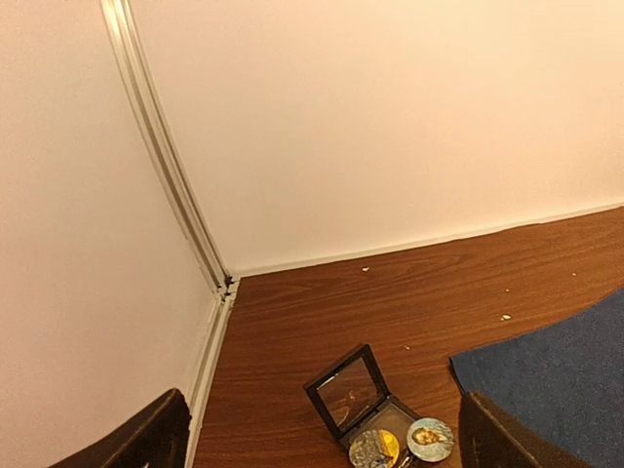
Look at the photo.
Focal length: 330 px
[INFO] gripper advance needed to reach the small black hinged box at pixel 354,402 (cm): 12.9
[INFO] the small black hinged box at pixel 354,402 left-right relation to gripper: right
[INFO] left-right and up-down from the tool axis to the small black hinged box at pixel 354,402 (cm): right: 2.9; down: 16.0
